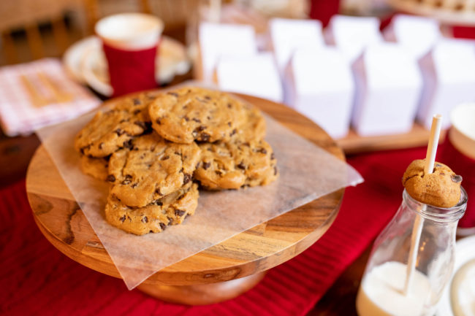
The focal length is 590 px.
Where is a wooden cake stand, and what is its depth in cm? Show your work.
Pixel: (206, 264)
Opposite edges: (44, 233), (331, 222)
Size in the image = √((331 - 44)² + (233 - 222)²) = 287 px
True size ≈ 24.7 cm
Depth = focal length · true size / size in the image = 590 · 24.7 / 287 = 50.8 cm
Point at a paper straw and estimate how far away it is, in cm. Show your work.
Pixel: (419, 217)
Opposite edges: (405, 293), (438, 114)
Size in the image = √((438 - 405)² + (293 - 114)²) = 182 px
True size ≈ 14.5 cm
Depth = focal length · true size / size in the image = 590 · 14.5 / 182 = 47.0 cm
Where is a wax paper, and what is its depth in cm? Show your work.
Pixel: (212, 207)
Opposite edges: (85, 212), (361, 181)
Size in the image = √((361 - 85)² + (212 - 181)²) = 278 px
True size ≈ 25.5 cm
Depth = focal length · true size / size in the image = 590 · 25.5 / 278 = 54.1 cm
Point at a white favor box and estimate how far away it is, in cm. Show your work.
Pixel: (385, 90)
Opposite edges: (381, 134), (390, 43)
Size in the image = √((390 - 381)² + (134 - 43)²) = 91 px
True size ≈ 11.7 cm
Depth = focal length · true size / size in the image = 590 · 11.7 / 91 = 75.9 cm
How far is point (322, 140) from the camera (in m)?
0.623
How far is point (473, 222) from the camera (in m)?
0.631
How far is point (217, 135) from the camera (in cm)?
54.9
